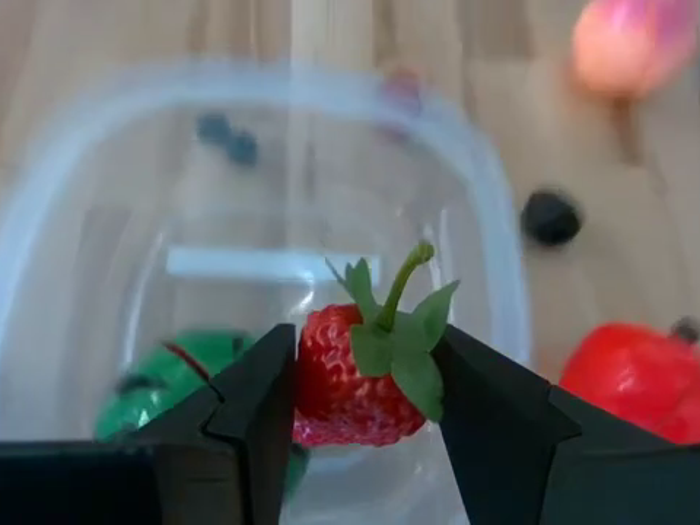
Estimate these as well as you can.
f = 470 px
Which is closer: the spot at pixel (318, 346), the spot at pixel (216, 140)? the spot at pixel (318, 346)
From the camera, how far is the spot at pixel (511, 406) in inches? 2.8 in
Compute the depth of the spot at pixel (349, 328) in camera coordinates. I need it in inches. 3.9 in
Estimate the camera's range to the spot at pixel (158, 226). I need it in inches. 7.7 in
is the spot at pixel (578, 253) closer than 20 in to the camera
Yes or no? yes
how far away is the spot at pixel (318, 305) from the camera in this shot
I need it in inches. 7.5 in
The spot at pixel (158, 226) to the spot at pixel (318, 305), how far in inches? 3.0 in
